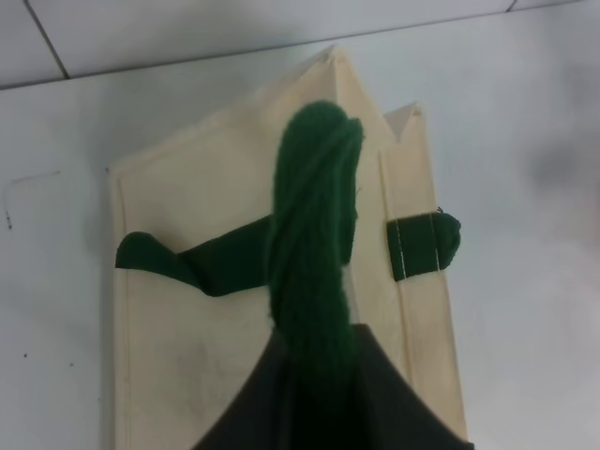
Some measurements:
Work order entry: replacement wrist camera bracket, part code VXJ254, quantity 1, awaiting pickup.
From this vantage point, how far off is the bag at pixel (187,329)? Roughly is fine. 45 centimeters
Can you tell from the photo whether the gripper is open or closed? No, the gripper's jaws can't be made out clearly enough to tell.
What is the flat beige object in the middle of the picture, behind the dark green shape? A paper bag or folded paper
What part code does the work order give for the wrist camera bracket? The part code for the bracket is VXJ254.
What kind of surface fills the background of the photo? A pale, whitish-grey surface with dark seams
